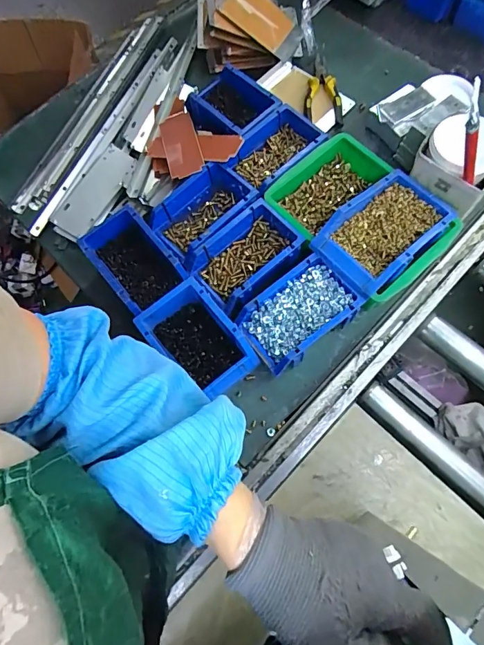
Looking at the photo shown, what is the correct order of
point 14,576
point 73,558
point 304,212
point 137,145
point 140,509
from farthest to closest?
point 137,145 > point 304,212 > point 140,509 > point 73,558 > point 14,576

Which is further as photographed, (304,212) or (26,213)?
(26,213)

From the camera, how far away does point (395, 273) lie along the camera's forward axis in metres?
0.53

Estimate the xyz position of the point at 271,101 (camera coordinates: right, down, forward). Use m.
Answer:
(0.049, -0.369, 0.648)

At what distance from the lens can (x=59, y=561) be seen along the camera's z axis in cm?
20.2

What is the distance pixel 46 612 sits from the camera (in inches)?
7.47

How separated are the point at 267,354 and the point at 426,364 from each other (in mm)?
648

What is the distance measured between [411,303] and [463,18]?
0.58 meters

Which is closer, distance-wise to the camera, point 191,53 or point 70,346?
point 70,346

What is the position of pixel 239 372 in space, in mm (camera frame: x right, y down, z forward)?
(-3, 66, 563)

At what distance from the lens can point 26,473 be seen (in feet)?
0.67

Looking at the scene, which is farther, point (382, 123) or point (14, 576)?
point (382, 123)

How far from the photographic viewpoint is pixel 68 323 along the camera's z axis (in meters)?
0.30

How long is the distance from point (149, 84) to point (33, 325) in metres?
0.64

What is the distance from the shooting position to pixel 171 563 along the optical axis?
16.63 inches

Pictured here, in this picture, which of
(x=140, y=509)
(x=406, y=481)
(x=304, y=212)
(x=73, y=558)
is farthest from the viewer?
(x=304, y=212)

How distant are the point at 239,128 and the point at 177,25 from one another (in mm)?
327

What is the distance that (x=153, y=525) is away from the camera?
0.26m

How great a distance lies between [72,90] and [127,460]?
754 millimetres

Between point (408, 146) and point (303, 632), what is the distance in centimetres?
67.1

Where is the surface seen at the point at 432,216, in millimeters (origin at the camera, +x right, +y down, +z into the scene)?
(272, -154, 566)

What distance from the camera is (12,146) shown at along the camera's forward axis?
729 mm

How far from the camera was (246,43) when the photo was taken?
0.69 metres
